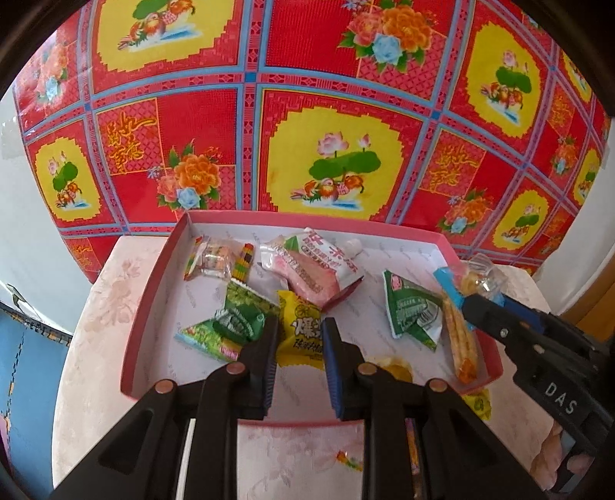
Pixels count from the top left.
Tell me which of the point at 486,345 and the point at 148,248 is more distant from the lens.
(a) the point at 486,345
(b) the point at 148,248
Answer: b
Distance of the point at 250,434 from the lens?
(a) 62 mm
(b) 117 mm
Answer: b
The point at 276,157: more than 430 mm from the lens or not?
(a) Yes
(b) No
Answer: b
